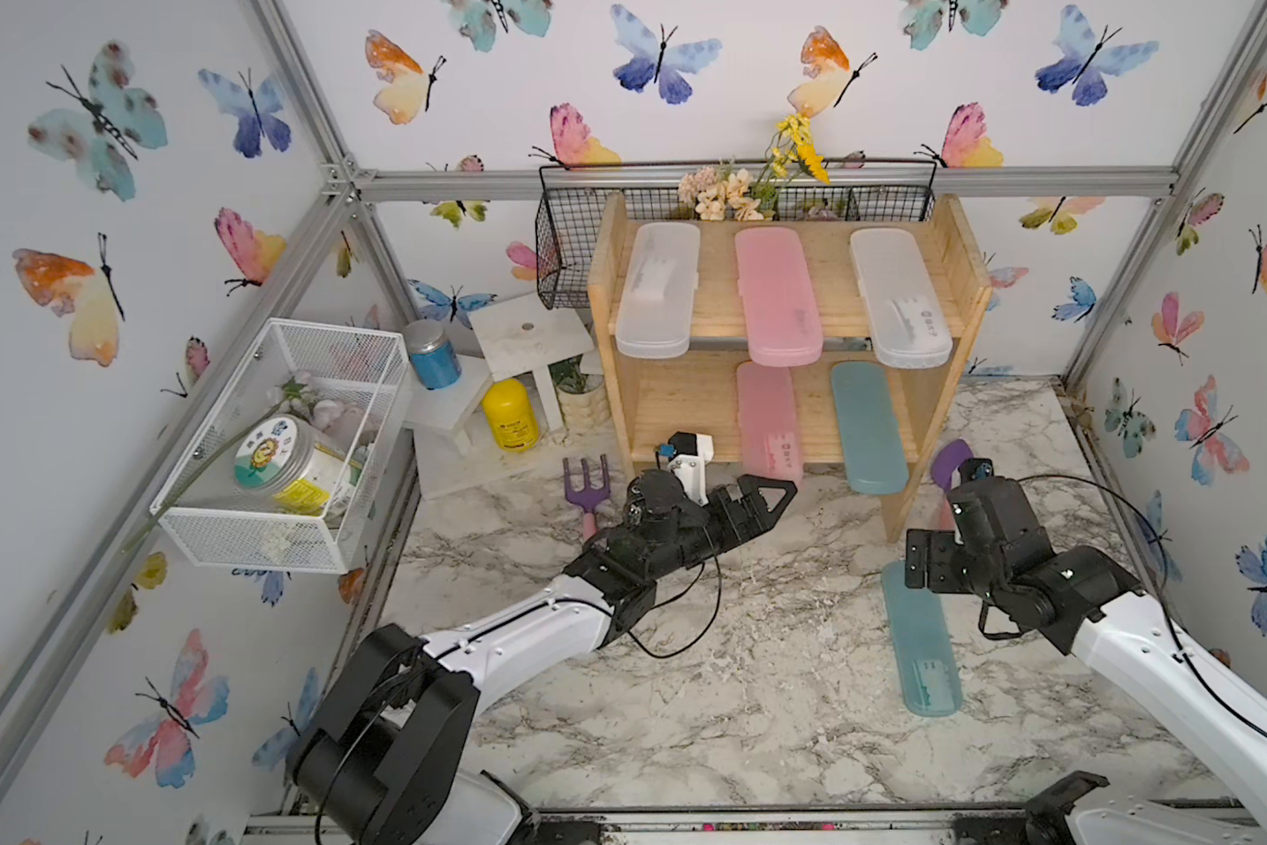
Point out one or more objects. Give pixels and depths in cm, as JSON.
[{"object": "cream pot green plant", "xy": [568, 377], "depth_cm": 107.8}, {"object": "blue metallic can", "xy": [433, 358], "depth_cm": 97.3}, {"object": "artificial flowers bunch", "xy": [723, 192], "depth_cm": 82.9}, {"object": "black wire basket", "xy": [568, 200], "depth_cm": 95.4}, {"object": "yellow bottle", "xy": [515, 426], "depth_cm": 106.0}, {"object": "white wire mesh basket", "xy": [294, 471], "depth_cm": 63.7}]
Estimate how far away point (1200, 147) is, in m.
0.902
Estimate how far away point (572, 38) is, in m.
0.841
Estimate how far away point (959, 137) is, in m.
0.940
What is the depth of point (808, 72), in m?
0.875
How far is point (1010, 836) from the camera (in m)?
0.760
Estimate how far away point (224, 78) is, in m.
0.756
